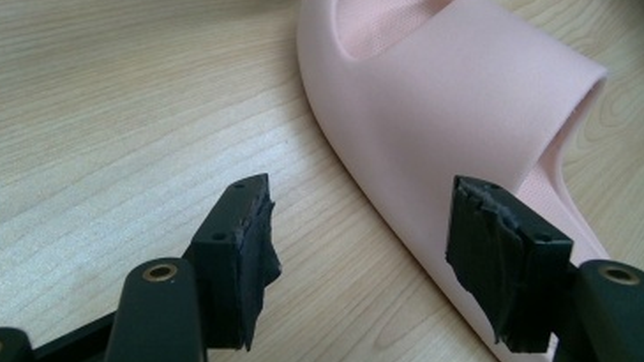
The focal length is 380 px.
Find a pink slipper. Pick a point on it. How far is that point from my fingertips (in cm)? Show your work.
Where the fingertips would meet: pixel (357, 206), depth ≈ 11.2 cm
Pink slipper: pixel (450, 94), depth ≈ 15.2 cm
Ahead = object depth − fingertip depth = 15.2 − 11.2 = 4.0 cm
Right of the fingertips ≈ 4.1 cm
Down from the fingertips ≈ -4.4 cm
Total distance = √(ahead² + right² + down²) = √(4.0² + 4.1² + (-4.4)²) = 7.2 cm
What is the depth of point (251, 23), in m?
0.196
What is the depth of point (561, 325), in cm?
7.4
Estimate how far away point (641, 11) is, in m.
0.394
